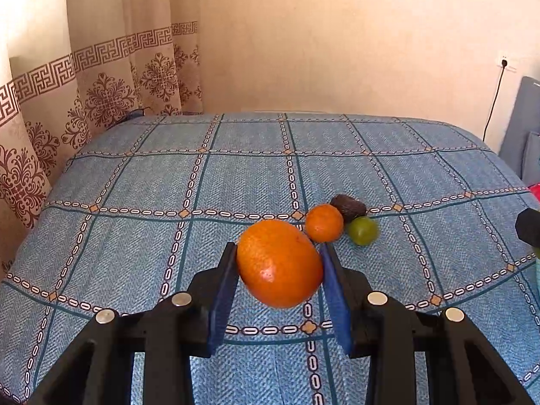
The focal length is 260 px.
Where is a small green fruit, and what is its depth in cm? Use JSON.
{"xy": [363, 230], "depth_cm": 25.2}
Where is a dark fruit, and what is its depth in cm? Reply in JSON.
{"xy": [347, 205], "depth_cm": 27.0}
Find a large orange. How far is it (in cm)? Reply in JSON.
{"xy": [278, 261], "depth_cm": 10.0}
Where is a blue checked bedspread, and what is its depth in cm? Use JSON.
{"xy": [147, 207], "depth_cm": 28.6}
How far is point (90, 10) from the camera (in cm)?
34.8
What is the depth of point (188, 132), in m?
0.44
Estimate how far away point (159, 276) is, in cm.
21.5
